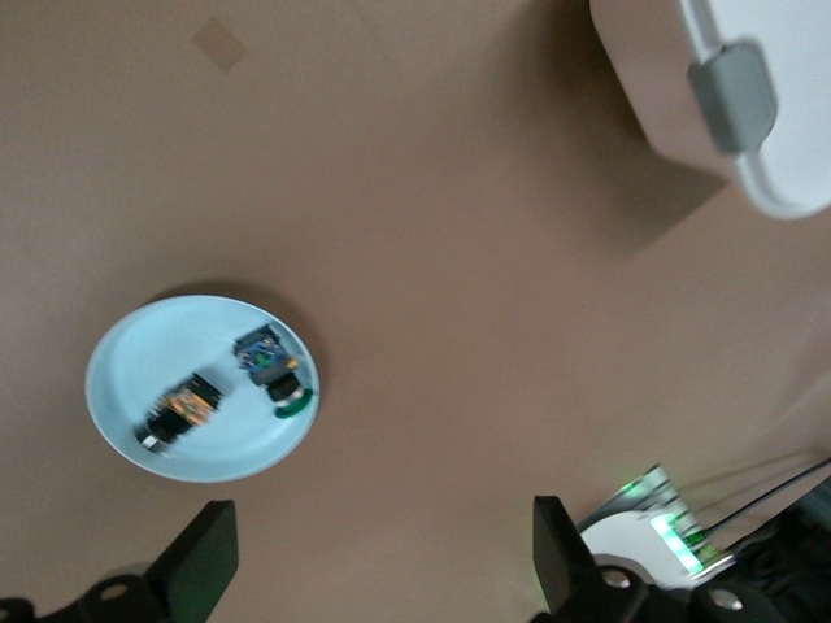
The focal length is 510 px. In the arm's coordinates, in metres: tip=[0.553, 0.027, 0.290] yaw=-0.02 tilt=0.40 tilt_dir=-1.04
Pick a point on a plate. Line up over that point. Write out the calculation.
Plate: at (174, 338)
Where the gripper would land: (328, 250)
Gap right in the image ~ -0.136 m
Gap up in the image ~ -0.063 m
Image right, in the arm's axes = (cos(yaw), sin(yaw)) = (cos(-0.02), sin(-0.02)) = (1.000, -0.020)
Image up, in the arm's axes = (-sin(yaw), cos(yaw)) = (0.020, 1.000)
Move = gap right * image right + gap up * image up = -0.136 * (1.000, -0.020) + (-0.063) * (0.020, 1.000) = (-0.137, -0.060) m
Goal = tip + move = (0.553, 0.027) + (-0.137, -0.060) = (0.416, -0.033) m
Distance to move = sqrt((-0.137)**2 + (-0.060)**2) = 0.150 m
Already lined up (within 0.02 m)? 0.150 >= 0.02, so no
